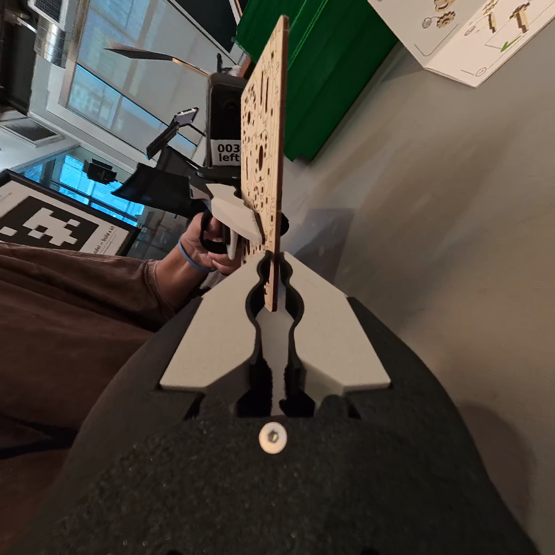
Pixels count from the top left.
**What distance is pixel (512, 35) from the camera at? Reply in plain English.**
The estimated depth of pixel (512, 35) from the camera is 6.9 inches.

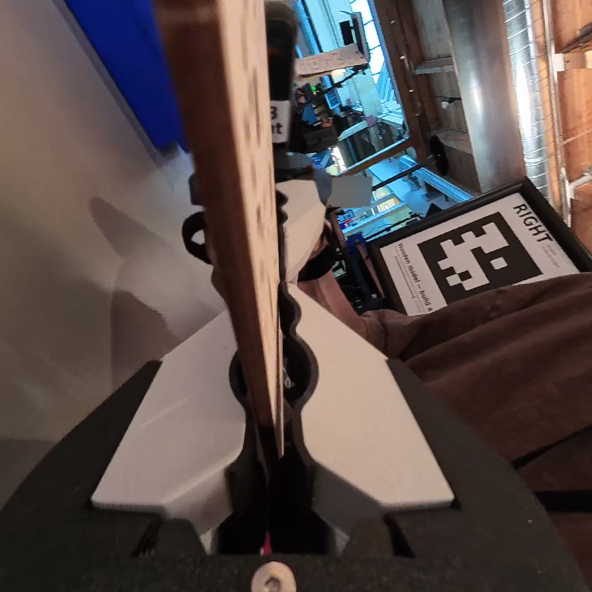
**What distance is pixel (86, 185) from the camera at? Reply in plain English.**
The estimated depth of pixel (86, 185) from the camera is 9.9 inches.

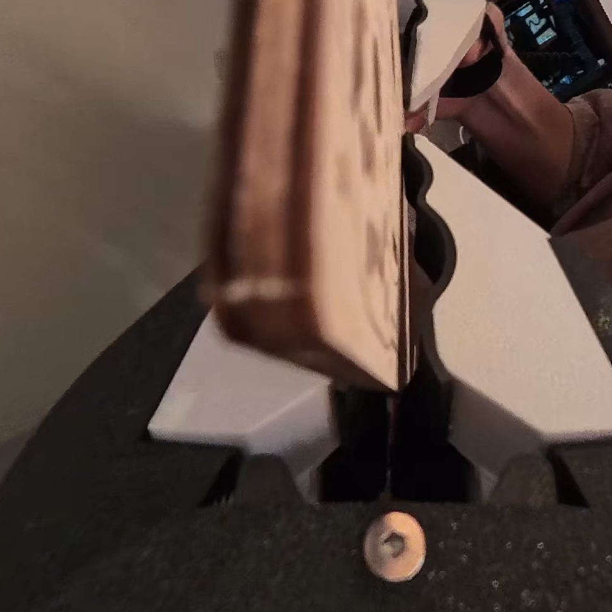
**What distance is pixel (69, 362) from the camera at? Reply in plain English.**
The estimated depth of pixel (69, 362) from the camera is 6.6 inches.

